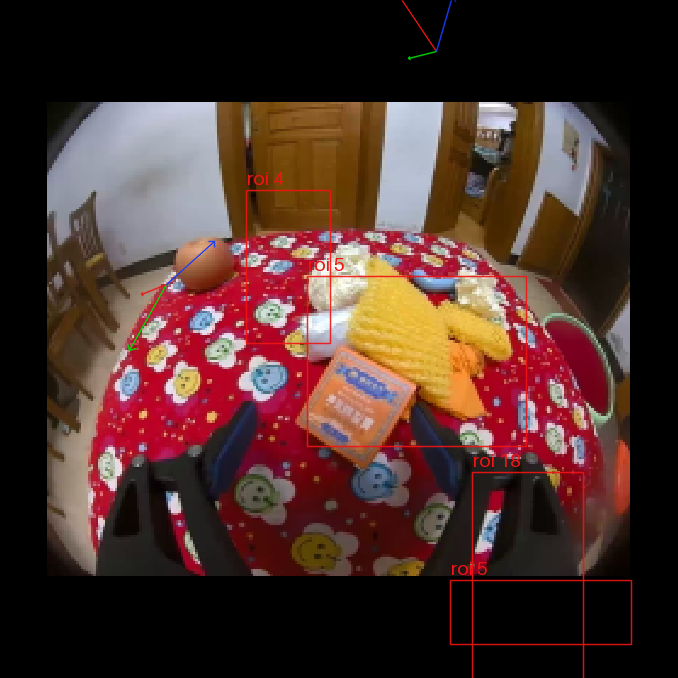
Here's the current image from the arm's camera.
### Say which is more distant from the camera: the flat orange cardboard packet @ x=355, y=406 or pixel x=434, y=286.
pixel x=434, y=286

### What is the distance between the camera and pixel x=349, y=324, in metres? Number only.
0.112

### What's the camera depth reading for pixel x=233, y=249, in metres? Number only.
0.299

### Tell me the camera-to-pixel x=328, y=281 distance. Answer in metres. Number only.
0.190

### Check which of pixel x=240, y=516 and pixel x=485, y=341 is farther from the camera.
pixel x=485, y=341

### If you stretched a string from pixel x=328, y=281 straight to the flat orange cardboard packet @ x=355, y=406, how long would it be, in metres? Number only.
0.123

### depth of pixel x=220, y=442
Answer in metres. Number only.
0.073

